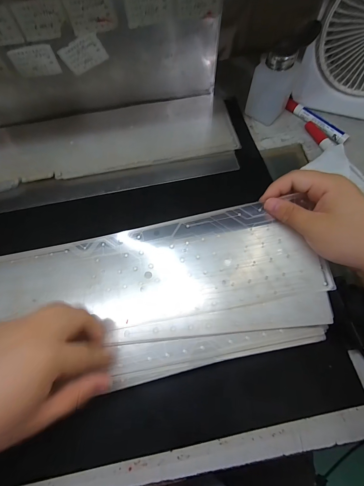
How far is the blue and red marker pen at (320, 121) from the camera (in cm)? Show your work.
Edges: (287, 101), (346, 141)
Physical size across the view ≈ 11.7 cm
Size in pixels = sqrt((346 - 287)^2 + (141 - 101)^2) = 71 px
Focal length ≈ 250 px
Depth = focal length * physical size / size in pixels = 250 * 11.7 / 71 = 41.2 cm
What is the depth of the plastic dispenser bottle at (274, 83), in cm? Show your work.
Edges: (282, 55), (263, 124)
Physical size across the view ≈ 10.9 cm
Size in pixels = sqrt((282 - 263)^2 + (124 - 55)^2) = 72 px
Depth = focal length * physical size / size in pixels = 250 * 10.9 / 72 = 37.8 cm
